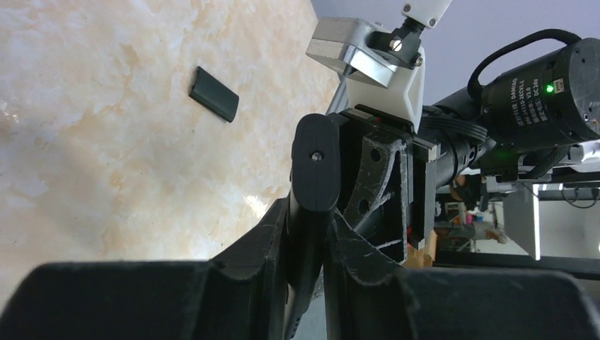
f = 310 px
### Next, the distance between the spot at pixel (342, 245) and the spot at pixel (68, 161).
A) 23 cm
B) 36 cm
A) 23 cm

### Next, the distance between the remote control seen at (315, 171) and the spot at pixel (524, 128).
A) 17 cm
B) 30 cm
A) 17 cm

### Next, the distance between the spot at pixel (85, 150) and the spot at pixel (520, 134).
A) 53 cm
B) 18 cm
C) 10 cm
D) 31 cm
D) 31 cm

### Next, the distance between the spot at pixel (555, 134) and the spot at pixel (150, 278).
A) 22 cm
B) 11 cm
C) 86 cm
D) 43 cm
A) 22 cm

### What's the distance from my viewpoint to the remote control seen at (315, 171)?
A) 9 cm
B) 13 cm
A) 9 cm

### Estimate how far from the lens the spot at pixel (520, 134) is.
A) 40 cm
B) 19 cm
B) 19 cm

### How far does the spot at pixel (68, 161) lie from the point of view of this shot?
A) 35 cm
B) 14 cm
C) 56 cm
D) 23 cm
D) 23 cm

